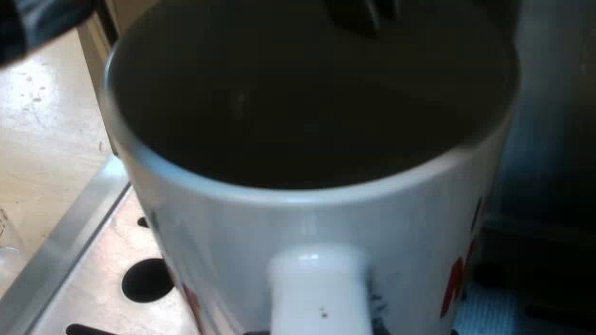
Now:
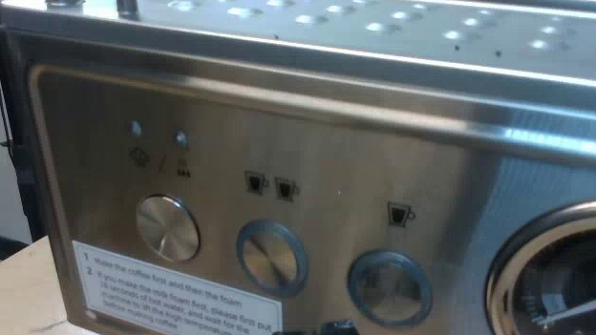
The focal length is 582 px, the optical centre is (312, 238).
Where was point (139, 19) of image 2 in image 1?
out of view
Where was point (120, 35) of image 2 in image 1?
out of view
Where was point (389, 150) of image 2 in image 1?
out of view
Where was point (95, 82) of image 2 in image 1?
out of view
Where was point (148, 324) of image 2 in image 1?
out of view
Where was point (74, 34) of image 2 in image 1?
out of view
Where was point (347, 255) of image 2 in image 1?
out of view
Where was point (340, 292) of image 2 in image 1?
out of view
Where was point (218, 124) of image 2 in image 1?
out of view
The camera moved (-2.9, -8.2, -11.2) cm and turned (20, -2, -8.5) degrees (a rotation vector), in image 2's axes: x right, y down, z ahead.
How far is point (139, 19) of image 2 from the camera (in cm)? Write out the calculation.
In image 1: out of view, so can't triangulate
Depth: about 13.0 cm
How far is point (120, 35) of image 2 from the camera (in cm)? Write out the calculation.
In image 1: out of view, so can't triangulate
Depth: about 13.1 cm
